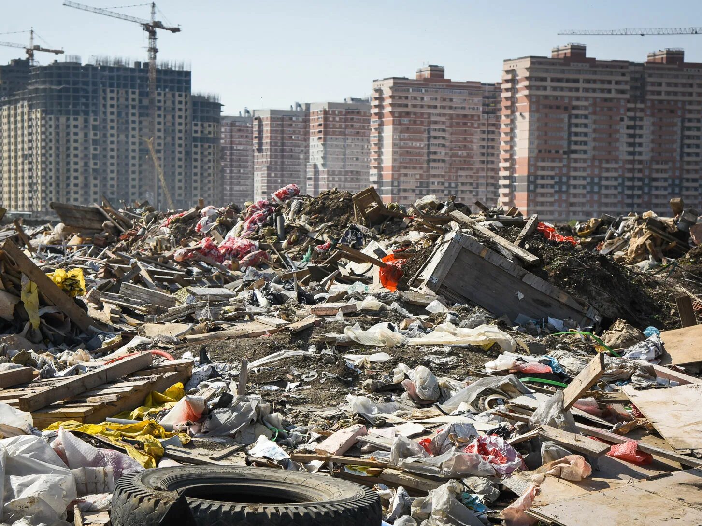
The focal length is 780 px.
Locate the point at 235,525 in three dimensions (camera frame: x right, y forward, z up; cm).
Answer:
(-50, 331, -112)

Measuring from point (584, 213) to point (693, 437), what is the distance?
68.2m

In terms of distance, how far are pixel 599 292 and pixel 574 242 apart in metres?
1.99

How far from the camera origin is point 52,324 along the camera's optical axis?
8983 millimetres

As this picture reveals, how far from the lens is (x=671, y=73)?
7137 cm

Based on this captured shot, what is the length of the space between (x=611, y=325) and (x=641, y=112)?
66.8 metres

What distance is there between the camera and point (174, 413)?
218 inches

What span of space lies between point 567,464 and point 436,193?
239 feet

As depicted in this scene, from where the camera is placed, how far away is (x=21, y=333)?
853 cm

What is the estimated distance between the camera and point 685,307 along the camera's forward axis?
8480 millimetres

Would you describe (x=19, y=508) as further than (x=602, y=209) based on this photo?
No

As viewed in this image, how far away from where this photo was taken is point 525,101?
223 ft

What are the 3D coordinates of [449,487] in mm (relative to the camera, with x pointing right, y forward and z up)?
(538, 4269, -1230)

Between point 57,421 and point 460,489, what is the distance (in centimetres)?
275

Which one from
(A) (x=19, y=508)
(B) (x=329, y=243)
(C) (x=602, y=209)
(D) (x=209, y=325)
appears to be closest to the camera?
(A) (x=19, y=508)

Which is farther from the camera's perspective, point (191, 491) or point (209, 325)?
point (209, 325)

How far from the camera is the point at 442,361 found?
750cm

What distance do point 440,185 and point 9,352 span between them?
7008cm

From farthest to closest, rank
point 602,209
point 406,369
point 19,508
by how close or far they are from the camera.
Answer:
point 602,209 > point 406,369 > point 19,508

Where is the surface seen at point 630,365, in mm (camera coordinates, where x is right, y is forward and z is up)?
(2600, 7333, -956)

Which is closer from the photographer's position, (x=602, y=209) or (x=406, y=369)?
(x=406, y=369)

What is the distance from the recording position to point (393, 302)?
9983 mm

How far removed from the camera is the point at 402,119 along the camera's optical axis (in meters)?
73.4
